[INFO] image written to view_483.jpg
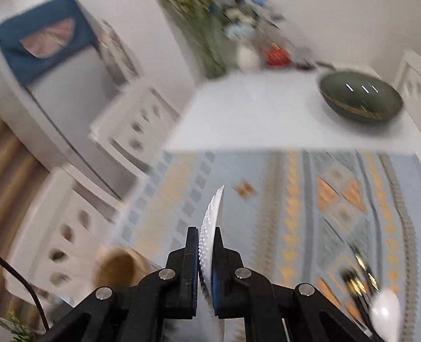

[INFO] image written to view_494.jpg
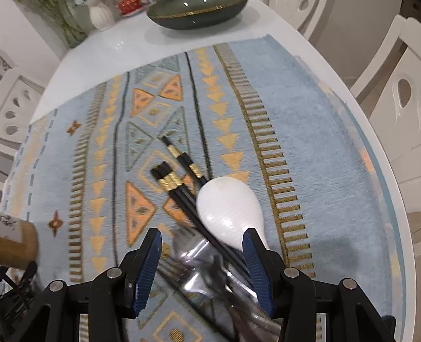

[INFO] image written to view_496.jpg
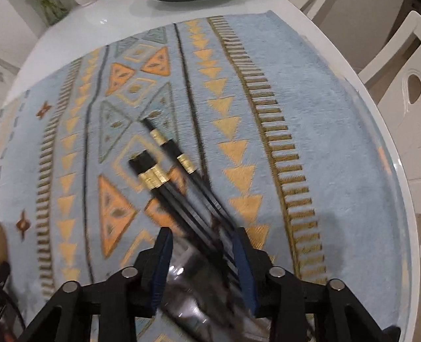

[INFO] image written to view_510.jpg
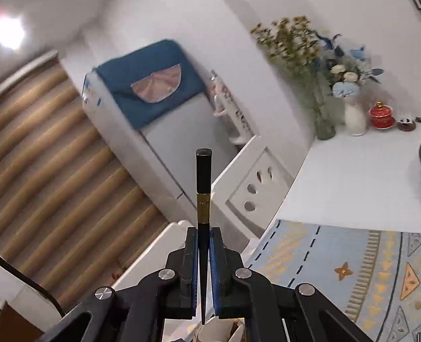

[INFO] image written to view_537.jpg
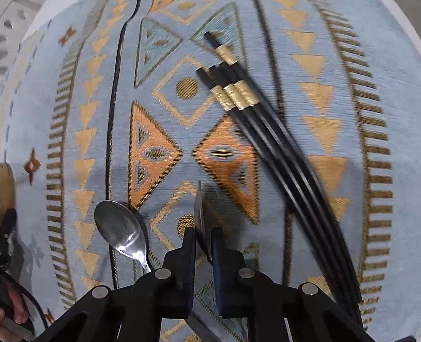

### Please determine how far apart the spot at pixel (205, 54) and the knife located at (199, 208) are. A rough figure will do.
5 inches.

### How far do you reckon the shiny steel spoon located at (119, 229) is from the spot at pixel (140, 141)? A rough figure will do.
3 inches.

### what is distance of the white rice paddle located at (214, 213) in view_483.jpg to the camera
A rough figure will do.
5 inches.

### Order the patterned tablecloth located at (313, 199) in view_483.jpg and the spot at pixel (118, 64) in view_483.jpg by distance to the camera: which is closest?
The patterned tablecloth located at (313, 199) in view_483.jpg.

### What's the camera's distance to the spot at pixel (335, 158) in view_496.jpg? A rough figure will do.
7 inches.

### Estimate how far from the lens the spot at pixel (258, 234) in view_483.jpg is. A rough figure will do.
13 inches.

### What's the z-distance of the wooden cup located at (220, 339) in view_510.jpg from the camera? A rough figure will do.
10 inches.

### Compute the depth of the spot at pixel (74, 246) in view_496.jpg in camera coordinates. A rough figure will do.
7 inches.

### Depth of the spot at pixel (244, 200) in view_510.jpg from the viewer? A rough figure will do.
26 inches.

